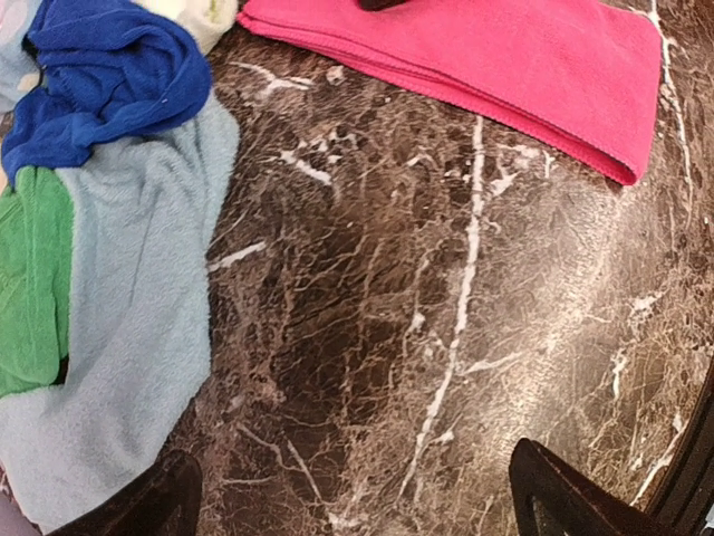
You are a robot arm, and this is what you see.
Q1. If someone accidentally deleted half the image and the part of the cloth at <127, 73> vanished, which half went, left or right?
A1. Left.

Q2. On which side should I place a label so it stays clear of the cloth at <127, 73>, right or left?
A2. Right.

